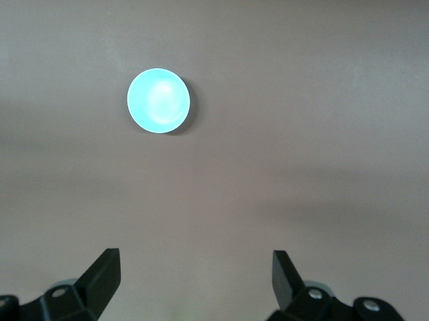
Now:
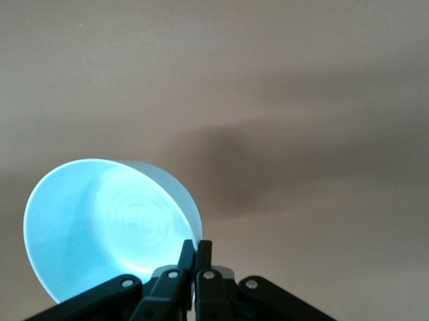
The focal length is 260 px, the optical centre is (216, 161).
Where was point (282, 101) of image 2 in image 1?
[207, 83]
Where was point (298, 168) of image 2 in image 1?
[209, 125]
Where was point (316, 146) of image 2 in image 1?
[221, 114]
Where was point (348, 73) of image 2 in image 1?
[243, 77]
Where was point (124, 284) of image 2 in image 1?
on the gripper
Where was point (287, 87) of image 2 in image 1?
[211, 76]
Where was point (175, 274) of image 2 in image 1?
on the gripper
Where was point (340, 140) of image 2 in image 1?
[235, 114]
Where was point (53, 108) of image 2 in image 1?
[77, 53]
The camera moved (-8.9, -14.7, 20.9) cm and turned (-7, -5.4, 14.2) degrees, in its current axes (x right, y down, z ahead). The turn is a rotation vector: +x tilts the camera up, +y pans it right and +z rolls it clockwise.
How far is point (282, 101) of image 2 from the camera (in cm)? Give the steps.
Same point in image 1: (207, 83)
Lens distortion: small
Without the rotation = (207, 83) rotated by (7, 5.4, -14.2) degrees = (208, 49)
Shift in x = 208 - 282 = -74 px
Pixels from centre = 208 - 216 = -8 px
Depth = (focal length × move right - pixels from centre × move ahead) / shift = (260 × (-8.9) - (-8) × 20.9) / (-74) = (-2314 - (-167.2)) / (-74) = -2146.8 / (-74) = 29.0 cm
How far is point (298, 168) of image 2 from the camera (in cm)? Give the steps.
Same point in image 1: (209, 125)
Lens distortion: small
Without the rotation = (209, 125) rotated by (7, 5.4, -14.2) degrees = (221, 92)
Shift in x = 221 - 298 = -77 px
Pixels from centre = 221 - 216 = 5 px
Depth = (focal length × move right - pixels from centre × move ahead) / shift = (260 × (-8.9) - 5 × 20.9) / (-77) = (-2314 - 104.5) / (-77) = -2418.5 / (-77) = 31.4 cm
